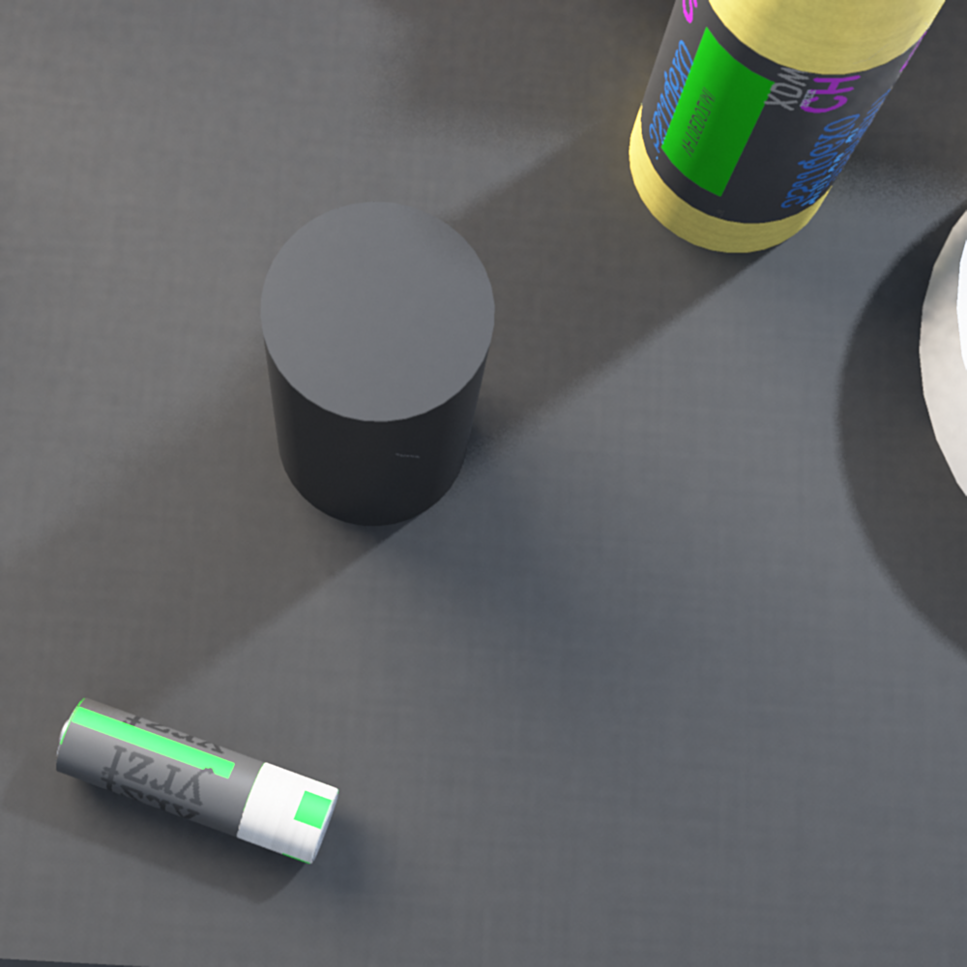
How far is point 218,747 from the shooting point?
0.329 m

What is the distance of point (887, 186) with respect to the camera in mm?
379

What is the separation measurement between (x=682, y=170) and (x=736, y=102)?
34mm

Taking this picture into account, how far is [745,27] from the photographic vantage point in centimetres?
29.6

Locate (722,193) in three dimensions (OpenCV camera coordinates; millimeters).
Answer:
(46, -56, 348)

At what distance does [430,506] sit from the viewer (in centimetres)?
35.3

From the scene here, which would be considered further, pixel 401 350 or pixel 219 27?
pixel 219 27

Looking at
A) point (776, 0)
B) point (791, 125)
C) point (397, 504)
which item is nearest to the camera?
point (776, 0)

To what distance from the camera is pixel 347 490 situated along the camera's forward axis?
0.328 m

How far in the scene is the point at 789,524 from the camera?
0.358 metres

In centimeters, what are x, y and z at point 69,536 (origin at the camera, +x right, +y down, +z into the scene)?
(-8.0, 1.0, 34.7)

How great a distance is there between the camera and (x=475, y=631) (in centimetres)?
34.8

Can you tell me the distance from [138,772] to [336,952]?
50 millimetres

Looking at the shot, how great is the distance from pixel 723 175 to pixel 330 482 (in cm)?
9.5

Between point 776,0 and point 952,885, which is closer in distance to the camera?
point 776,0

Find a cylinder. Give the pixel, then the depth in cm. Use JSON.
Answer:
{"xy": [375, 359], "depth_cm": 28.8}

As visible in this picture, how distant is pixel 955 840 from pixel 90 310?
0.652ft

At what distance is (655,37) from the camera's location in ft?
1.263
